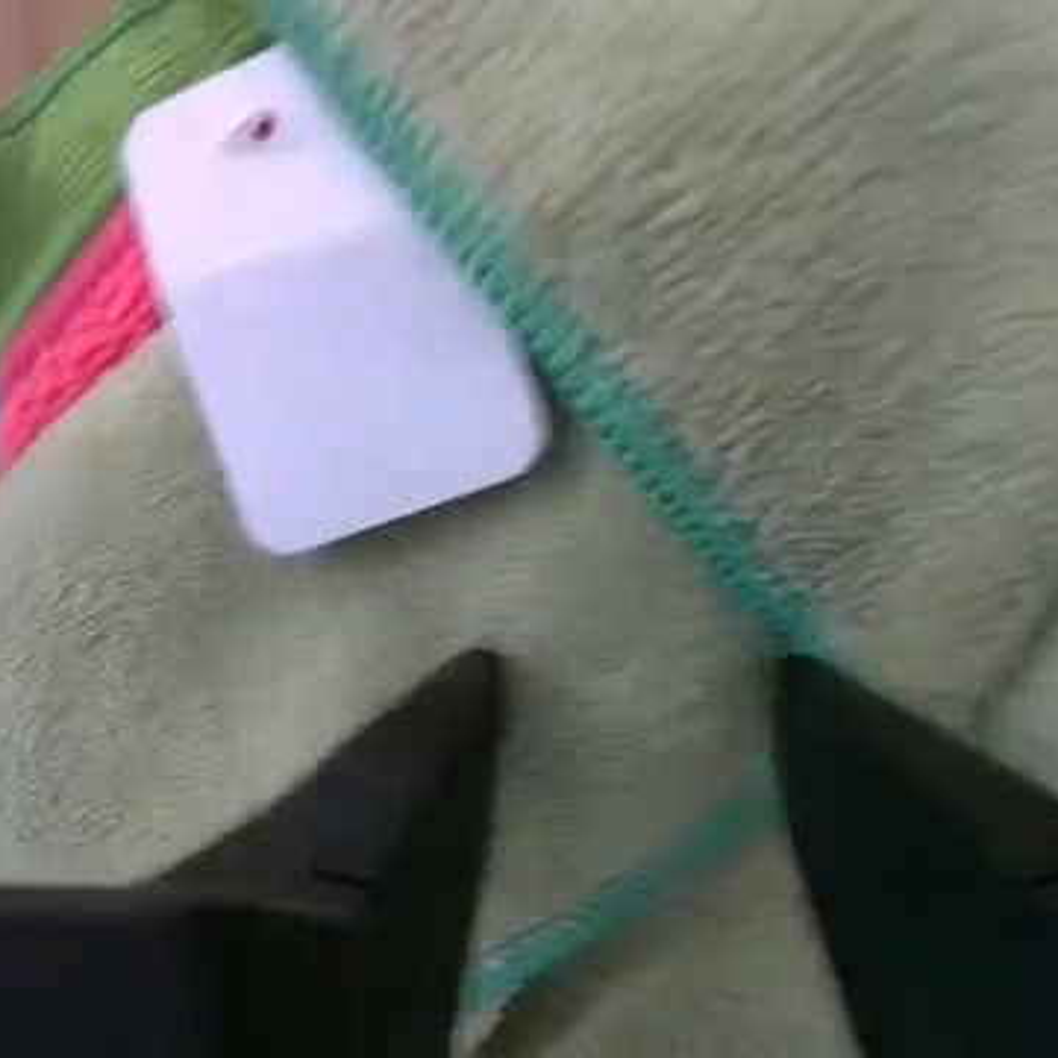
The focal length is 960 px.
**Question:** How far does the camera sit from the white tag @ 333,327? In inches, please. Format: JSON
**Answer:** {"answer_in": 4.0}

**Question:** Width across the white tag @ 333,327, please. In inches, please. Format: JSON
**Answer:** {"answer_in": 1.2}

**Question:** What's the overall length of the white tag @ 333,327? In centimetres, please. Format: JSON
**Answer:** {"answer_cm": 5.2}

